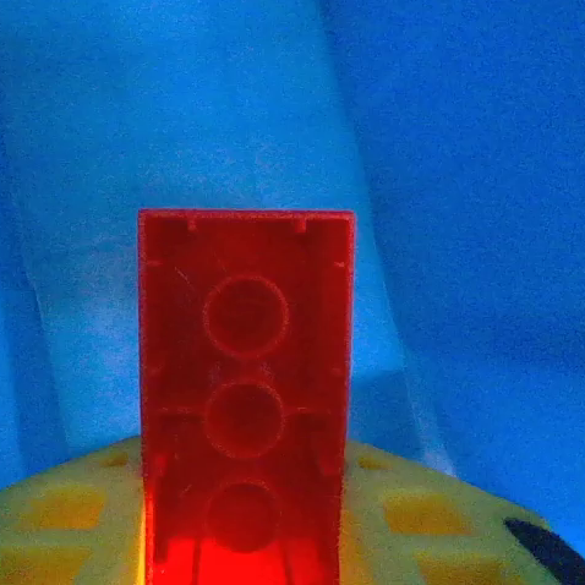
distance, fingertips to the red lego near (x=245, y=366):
2.7 centimeters
